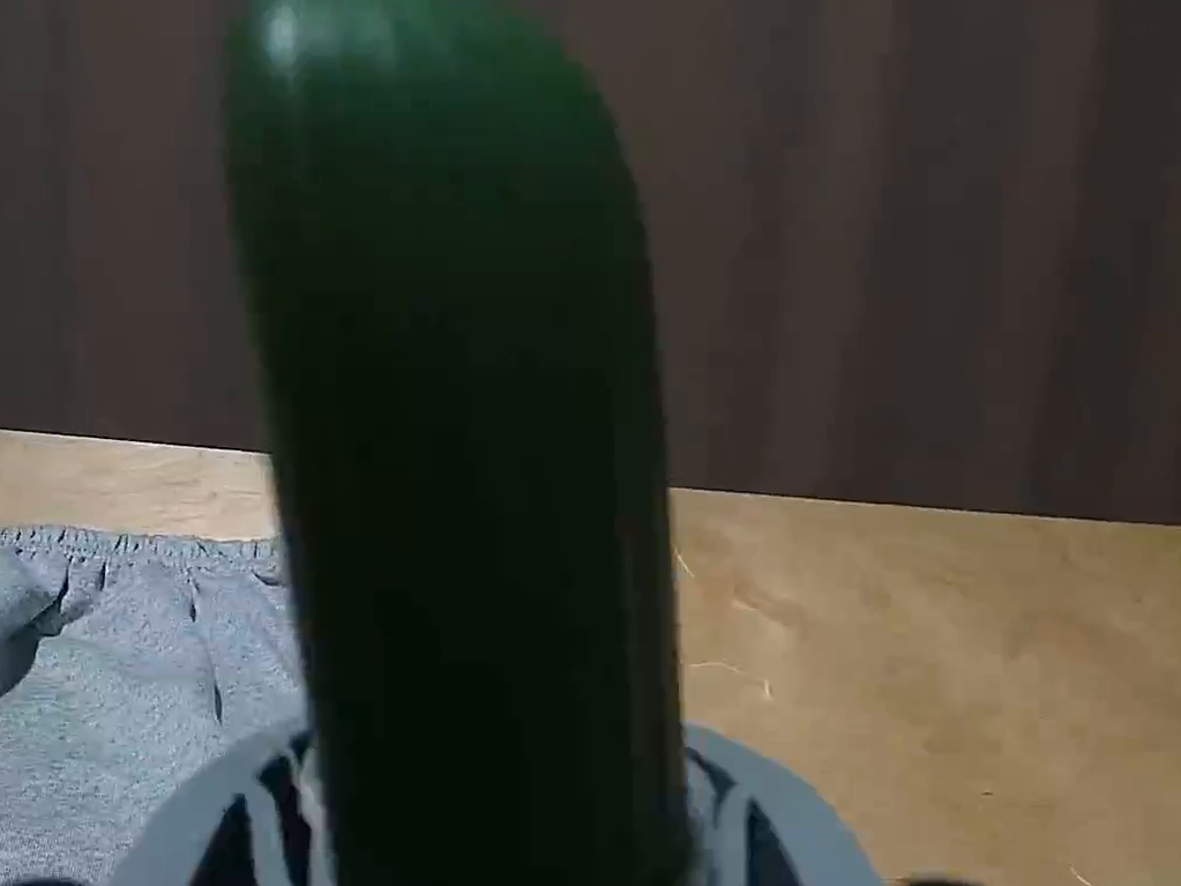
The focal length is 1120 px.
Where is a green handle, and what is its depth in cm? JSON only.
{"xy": [432, 184], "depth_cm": 6.9}
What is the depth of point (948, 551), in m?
0.45
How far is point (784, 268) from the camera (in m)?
1.10
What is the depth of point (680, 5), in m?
1.05
